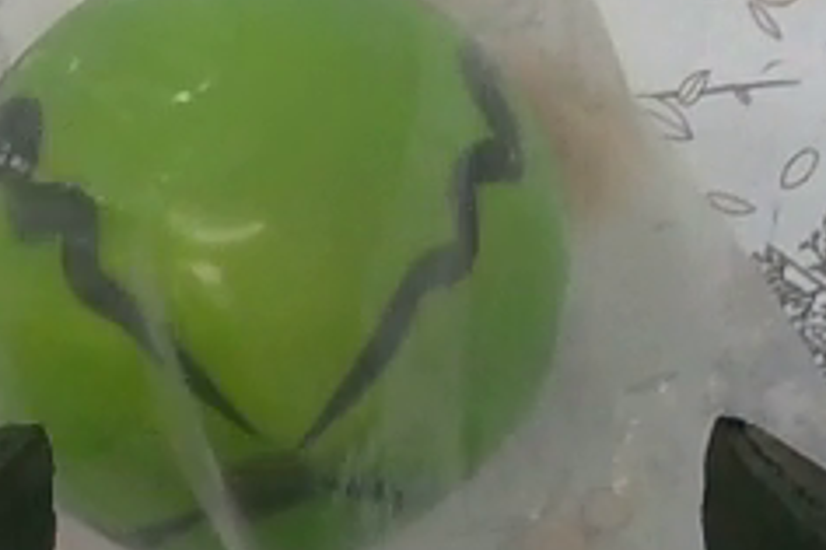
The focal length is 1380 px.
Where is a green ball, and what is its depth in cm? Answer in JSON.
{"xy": [253, 264], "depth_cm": 16.3}
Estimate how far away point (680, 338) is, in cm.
22.6
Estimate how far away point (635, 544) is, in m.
0.23
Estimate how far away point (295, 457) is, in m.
0.17
